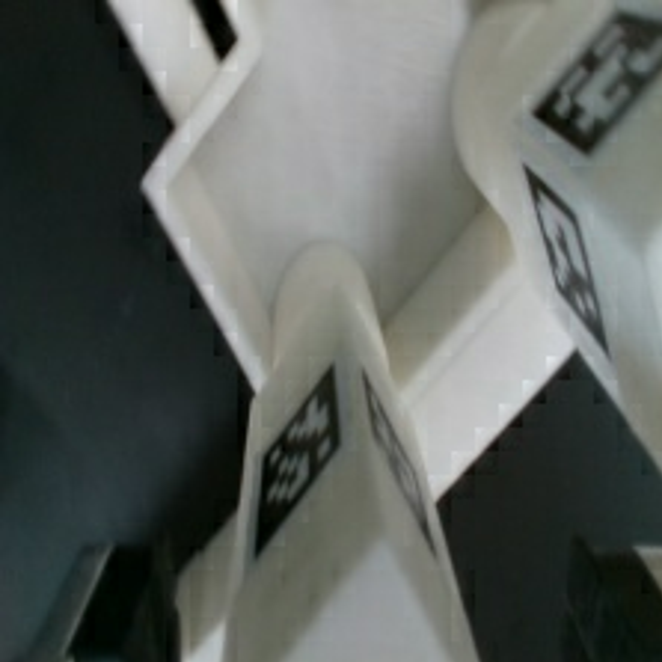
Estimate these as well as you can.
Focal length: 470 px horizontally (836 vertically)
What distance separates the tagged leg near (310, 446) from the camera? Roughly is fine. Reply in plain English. The camera sees the tagged leg near (310, 446) at a depth of 0.09 m.
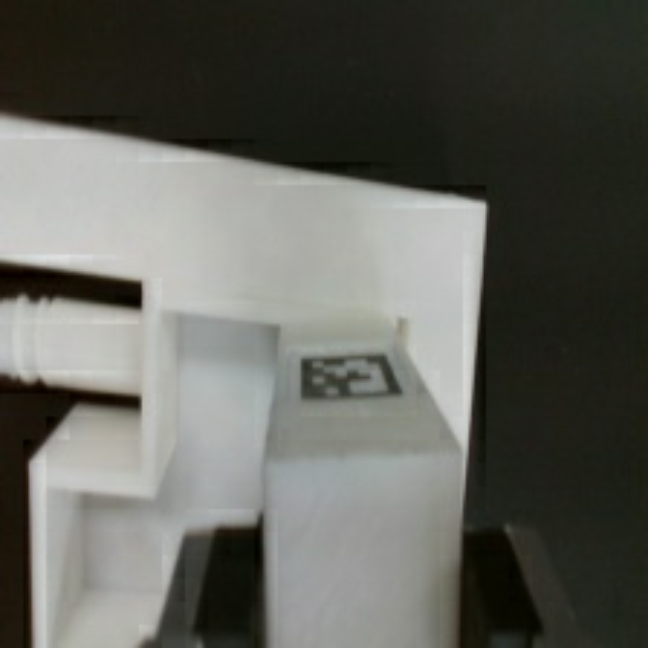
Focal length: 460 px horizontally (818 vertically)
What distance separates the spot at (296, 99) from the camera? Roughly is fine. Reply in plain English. The camera sees the spot at (296, 99) at a depth of 0.15 m.
